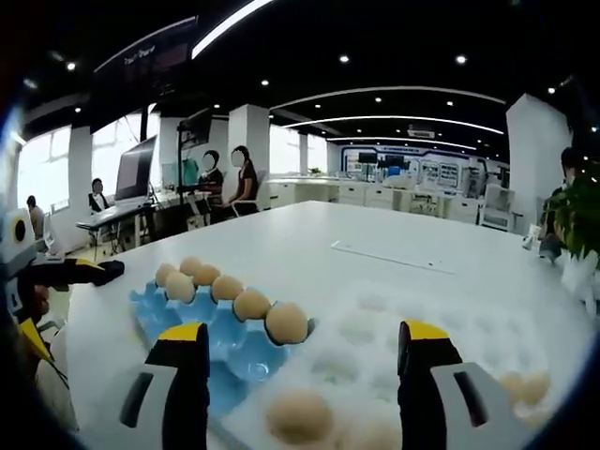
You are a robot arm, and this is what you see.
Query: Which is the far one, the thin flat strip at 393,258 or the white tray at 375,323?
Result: That would be the thin flat strip.
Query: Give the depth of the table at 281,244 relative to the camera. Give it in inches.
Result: Maybe 19.5 inches.
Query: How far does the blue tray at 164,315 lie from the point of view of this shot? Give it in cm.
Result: Looks like 17.2 centimetres.
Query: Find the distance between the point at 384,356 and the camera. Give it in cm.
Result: Estimated at 13.8 centimetres.
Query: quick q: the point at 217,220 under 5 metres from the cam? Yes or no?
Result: Yes.
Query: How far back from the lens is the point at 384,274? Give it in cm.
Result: I'd estimate 34.0 centimetres.
